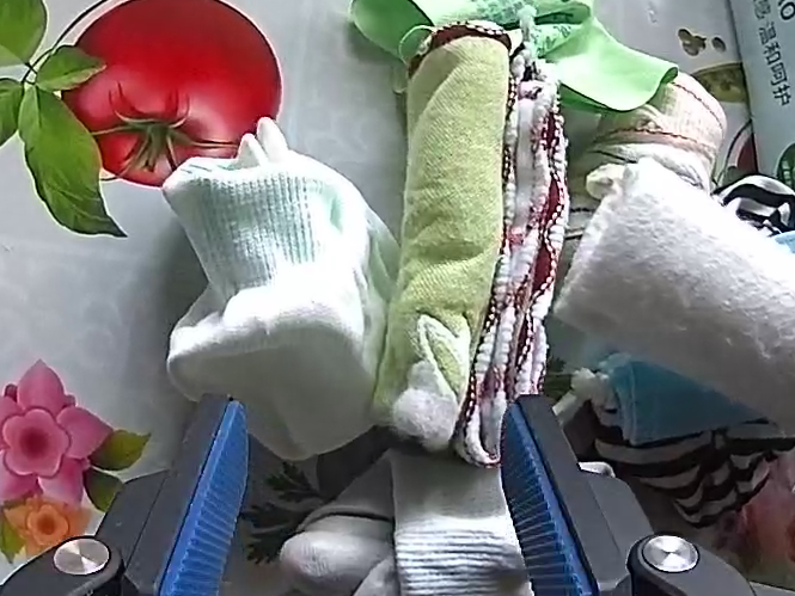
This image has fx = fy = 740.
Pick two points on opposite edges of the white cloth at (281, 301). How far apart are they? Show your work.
True size: about 8.6 cm
Edge pixels: (277, 126), (286, 457)
Size in pixels = sqrt((286 - 277)^2 + (457 - 126)^2) = 331 px
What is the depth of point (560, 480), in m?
0.095
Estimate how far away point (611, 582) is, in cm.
7.4
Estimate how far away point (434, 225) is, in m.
0.176
